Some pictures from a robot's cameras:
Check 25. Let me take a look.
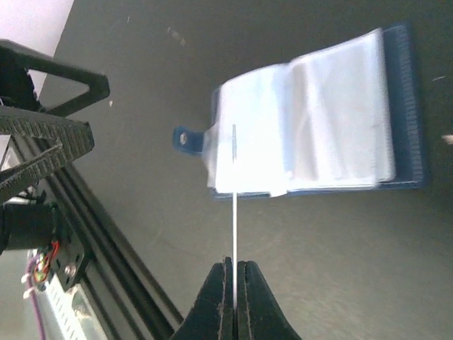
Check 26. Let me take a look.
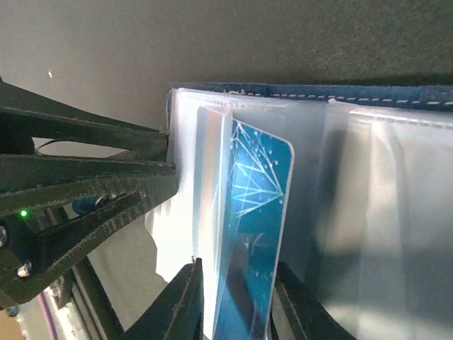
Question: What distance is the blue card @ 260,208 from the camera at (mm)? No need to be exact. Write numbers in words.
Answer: eighty-four millimetres

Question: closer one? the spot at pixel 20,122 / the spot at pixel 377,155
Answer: the spot at pixel 377,155

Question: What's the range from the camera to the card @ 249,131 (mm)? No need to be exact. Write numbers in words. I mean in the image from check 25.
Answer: two hundred forty-one millimetres

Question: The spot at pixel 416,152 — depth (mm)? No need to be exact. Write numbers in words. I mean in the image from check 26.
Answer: sixty-seven millimetres

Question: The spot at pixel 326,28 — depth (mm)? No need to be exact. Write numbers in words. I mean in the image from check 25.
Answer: two hundred twenty-four millimetres

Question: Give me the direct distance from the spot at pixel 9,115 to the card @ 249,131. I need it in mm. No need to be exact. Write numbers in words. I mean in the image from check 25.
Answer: one hundred fifty-five millimetres

